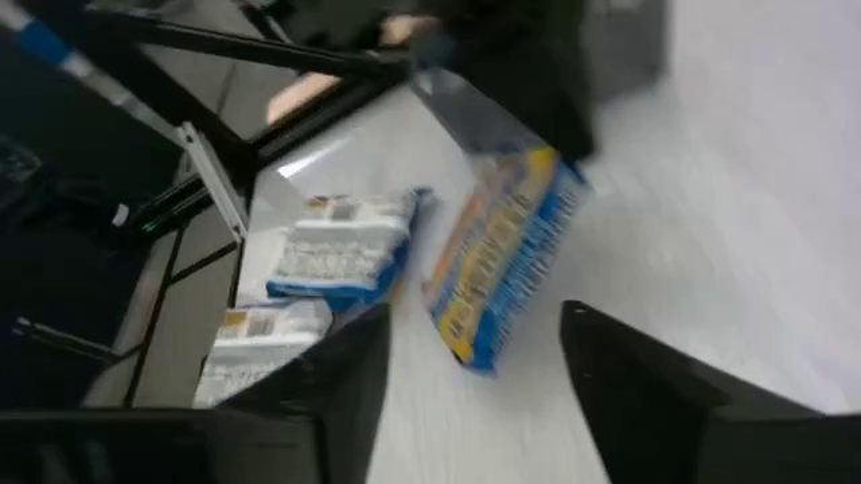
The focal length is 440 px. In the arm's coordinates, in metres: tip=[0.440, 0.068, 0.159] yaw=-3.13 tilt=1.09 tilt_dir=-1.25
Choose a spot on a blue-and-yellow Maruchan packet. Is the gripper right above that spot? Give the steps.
Blue-and-yellow Maruchan packet: pixel (509, 229)
Going straight down, the gripper lands at: (612, 443)
Offset right in the image ~ -0.013 m
Offset up in the image ~ 0.088 m
Image right, in the arm's axes = (cos(yaw), sin(yaw)) = (cos(-3.13), sin(-3.13)) = (-1.000, -0.012)
Image up, in the arm's axes = (-sin(yaw), cos(yaw)) = (0.012, -1.000)
Move = offset right * image right + offset up * image up = -0.013 * (-1.000, -0.012) + 0.088 * (0.012, -1.000) = (0.014, -0.088) m
New position = tip + move = (0.440, 0.068) + (0.014, -0.088) = (0.454, -0.020) m
Distance to move = sqrt(0.014**2 + (-0.088)**2) = 0.089 m
Lined up (within 0.02 m)? 0.089 >= 0.02, so no
